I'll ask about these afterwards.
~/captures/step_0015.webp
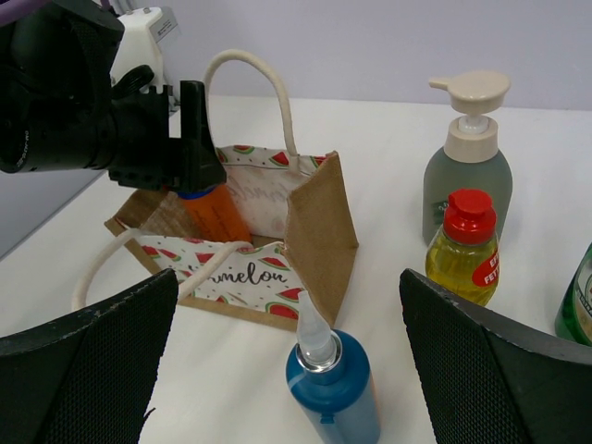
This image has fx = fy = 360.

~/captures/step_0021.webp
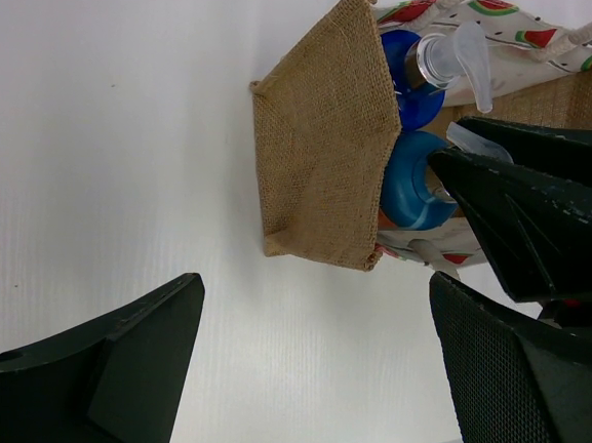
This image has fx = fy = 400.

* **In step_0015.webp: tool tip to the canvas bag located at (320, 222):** 0.24m.
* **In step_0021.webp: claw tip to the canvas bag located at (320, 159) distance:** 0.13m.
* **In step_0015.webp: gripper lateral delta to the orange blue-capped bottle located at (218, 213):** Left 0.09m.
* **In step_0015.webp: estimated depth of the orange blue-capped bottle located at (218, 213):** 0.43m.
